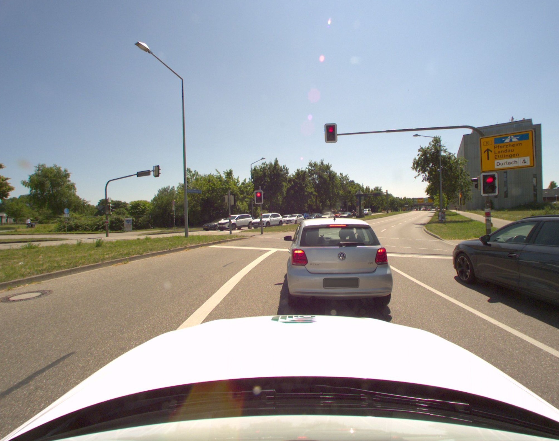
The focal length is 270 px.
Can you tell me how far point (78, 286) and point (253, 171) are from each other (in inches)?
1670

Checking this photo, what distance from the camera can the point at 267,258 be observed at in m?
9.38

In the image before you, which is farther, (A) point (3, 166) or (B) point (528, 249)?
(A) point (3, 166)

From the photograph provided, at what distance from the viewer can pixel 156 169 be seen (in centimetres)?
2329

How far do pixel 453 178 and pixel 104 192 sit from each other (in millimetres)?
37403

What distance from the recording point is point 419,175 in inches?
1395

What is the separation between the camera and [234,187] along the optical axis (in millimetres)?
35465

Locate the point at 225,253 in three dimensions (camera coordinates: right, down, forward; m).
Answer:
(-2.17, 1.28, 10.85)

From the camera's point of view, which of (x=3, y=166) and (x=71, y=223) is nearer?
(x=3, y=166)

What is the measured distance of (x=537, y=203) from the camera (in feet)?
224

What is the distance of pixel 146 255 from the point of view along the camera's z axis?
10134 mm

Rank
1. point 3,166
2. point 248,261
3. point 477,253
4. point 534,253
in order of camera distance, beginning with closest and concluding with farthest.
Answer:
point 534,253 < point 477,253 < point 248,261 < point 3,166

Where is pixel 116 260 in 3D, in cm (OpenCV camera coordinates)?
(-529, 128, 896)

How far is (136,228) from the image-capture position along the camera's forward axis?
3528 cm

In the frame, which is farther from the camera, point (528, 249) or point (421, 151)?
point (421, 151)

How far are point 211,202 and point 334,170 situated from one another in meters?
30.3

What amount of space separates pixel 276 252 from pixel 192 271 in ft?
13.5

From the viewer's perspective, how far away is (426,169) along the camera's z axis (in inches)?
1279

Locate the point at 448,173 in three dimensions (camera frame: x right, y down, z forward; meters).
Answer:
(19.95, -5.45, 30.81)

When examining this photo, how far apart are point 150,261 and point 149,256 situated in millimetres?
1006

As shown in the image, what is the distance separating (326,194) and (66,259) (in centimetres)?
5365

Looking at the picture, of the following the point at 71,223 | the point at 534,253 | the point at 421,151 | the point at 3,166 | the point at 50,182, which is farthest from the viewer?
the point at 50,182

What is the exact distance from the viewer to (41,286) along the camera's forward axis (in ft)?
20.6
